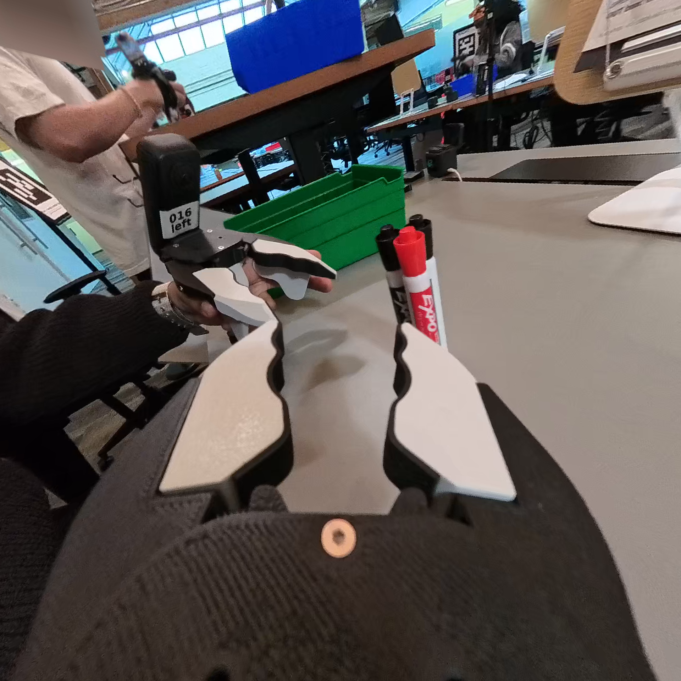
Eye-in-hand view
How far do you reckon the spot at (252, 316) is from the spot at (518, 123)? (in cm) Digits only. 324.5
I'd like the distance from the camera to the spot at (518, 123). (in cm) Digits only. 240.8
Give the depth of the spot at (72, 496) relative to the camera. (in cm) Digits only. 34.5
